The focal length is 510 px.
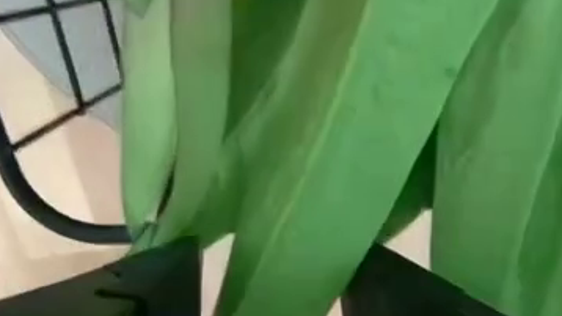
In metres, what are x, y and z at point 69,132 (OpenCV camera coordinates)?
(-0.103, -0.012, 0.239)

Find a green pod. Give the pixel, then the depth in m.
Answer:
(346, 180), 0.090 m

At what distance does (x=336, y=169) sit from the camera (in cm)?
9.0

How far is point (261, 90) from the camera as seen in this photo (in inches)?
4.28

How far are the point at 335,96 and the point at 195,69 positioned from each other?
1.19 inches

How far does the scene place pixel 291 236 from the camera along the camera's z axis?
0.091 metres

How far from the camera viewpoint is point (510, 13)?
0.097 meters

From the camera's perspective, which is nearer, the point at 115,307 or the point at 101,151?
the point at 115,307

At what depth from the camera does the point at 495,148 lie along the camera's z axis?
0.097 metres

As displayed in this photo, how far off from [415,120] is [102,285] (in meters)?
0.058

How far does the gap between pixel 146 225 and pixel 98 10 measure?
0.145 metres

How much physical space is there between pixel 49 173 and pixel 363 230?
0.667ft

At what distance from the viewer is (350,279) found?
0.315 ft

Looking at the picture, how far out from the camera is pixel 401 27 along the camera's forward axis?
0.088 metres

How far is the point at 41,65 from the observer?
0.747 feet

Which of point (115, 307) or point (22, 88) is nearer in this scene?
point (115, 307)

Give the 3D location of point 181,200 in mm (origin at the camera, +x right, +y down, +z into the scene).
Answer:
(-21, 9, 105)

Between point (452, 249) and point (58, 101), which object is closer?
point (452, 249)
